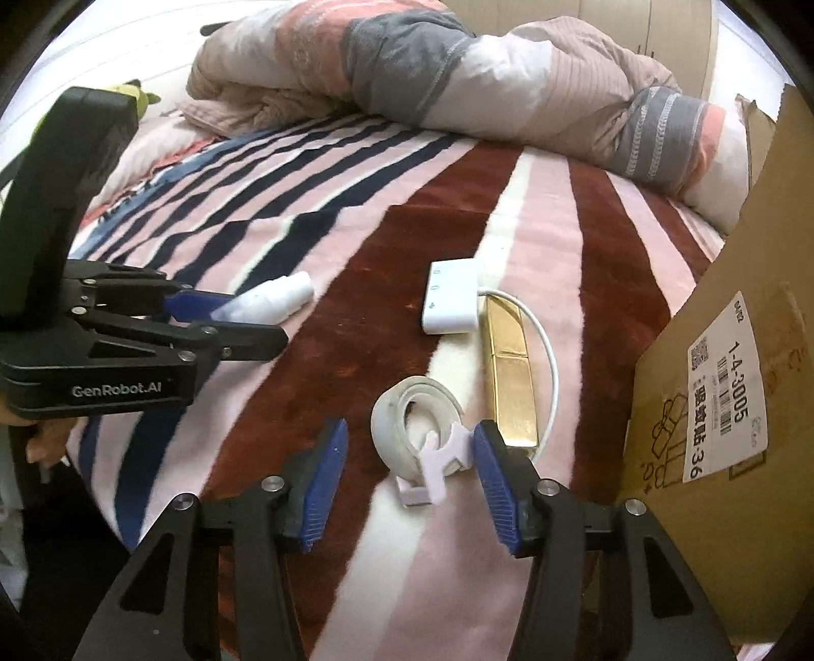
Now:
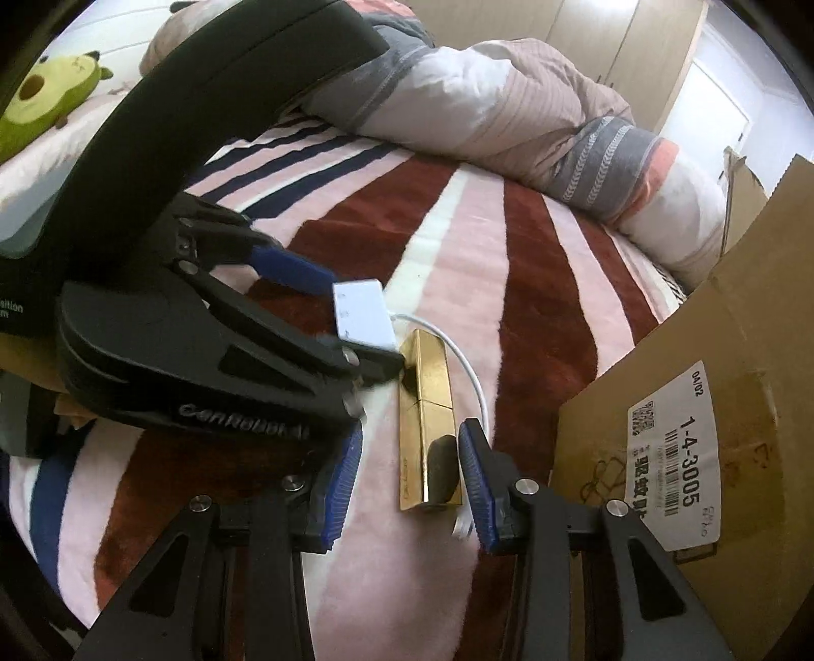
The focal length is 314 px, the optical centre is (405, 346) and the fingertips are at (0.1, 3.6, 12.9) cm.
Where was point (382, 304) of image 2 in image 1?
[473, 277]
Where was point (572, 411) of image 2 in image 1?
[645, 361]
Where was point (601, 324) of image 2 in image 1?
[673, 289]
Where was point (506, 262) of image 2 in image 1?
[580, 234]
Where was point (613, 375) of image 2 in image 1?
[675, 323]
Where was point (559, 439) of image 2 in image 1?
[636, 388]
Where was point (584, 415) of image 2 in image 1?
[654, 363]
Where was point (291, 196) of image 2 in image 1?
[371, 186]
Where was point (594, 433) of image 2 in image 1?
[662, 377]
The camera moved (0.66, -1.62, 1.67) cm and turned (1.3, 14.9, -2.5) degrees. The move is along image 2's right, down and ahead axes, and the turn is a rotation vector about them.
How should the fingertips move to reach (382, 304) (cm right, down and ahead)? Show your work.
Match in image 1: (473, 277)
Lens distortion: too large to triangulate
Estimated depth: about 16.0 cm
Right of the camera = (x - centre x) * depth / focal length = (382 - 405) * 16.0 / 314 = -1.2 cm
Down from the camera = (y - centre y) * depth / focal length = (304 - 346) * 16.0 / 314 = -2.1 cm
From the fingertips = (right, down, depth) - fingertips = (-1.2, -2.1, 16.0) - (0.1, 3.6, 12.9) = (-1.3, -5.7, 3.1) cm
Would closing now pinch that exact spot? no
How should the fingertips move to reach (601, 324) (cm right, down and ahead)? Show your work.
Match in image 1: (673, 289)
Lens distortion: too large to triangulate
Estimated depth: about 22.3 cm
Right of the camera: about 16.2 cm
Down from the camera: about -1.8 cm
From the fingertips = (right, down, depth) - fingertips = (16.2, -1.8, 22.3) - (0.1, 3.6, 12.9) = (16.1, -5.4, 9.4) cm
Would closing now pinch that exact spot? no
